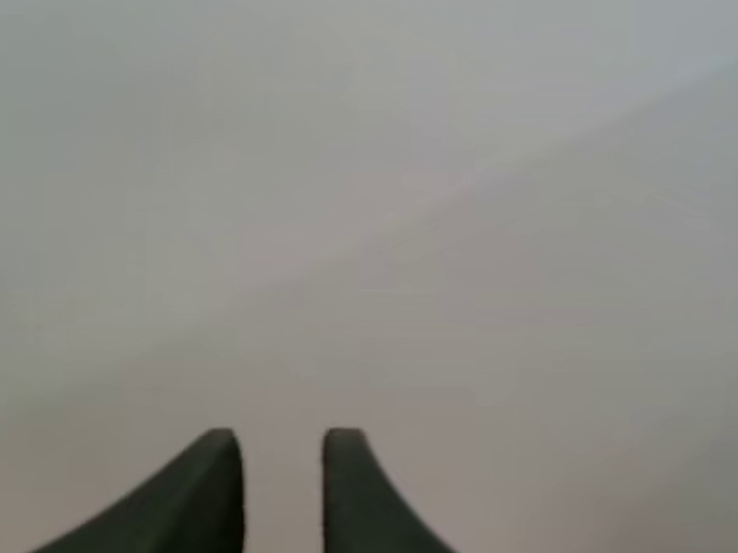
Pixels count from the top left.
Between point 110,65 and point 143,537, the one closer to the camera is point 143,537.
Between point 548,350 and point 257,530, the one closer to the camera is point 548,350.
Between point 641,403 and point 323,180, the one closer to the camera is point 323,180.
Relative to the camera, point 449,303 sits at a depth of 40.5 centimetres.
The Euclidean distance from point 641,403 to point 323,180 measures 26.1 centimetres.
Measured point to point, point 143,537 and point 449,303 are 33.7 centimetres apart.
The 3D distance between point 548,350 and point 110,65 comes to 28.8 centimetres.
